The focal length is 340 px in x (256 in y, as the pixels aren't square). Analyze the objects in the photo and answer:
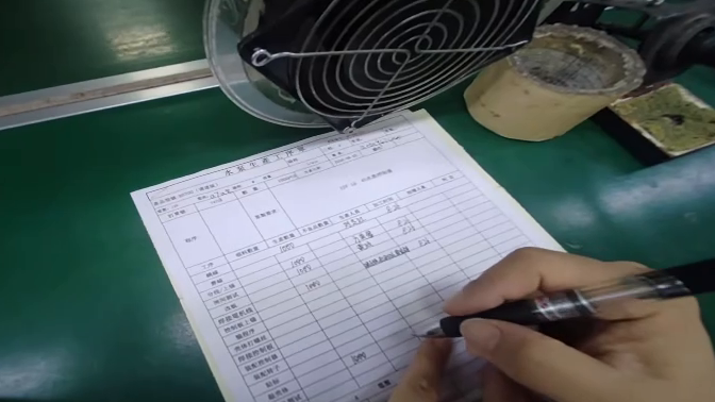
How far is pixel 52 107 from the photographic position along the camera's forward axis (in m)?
0.214

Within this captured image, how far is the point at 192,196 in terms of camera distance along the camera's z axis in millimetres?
198

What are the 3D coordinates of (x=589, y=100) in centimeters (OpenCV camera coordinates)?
(12.9, -7.6, 22.8)

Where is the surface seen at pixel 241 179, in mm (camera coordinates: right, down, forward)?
(-77, -19, 212)

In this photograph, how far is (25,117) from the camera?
20.9 centimetres

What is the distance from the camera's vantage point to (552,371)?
12.0 cm

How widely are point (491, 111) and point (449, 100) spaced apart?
0.116 ft

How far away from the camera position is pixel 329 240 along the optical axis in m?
0.204

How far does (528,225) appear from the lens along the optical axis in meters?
0.233

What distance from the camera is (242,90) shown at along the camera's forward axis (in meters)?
0.175

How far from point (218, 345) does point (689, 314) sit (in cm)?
19.3

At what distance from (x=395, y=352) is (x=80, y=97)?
0.306 metres

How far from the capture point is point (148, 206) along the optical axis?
189mm

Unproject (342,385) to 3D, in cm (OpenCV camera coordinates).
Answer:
(-0.9, 12.4, 16.6)

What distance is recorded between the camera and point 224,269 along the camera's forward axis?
0.599 ft
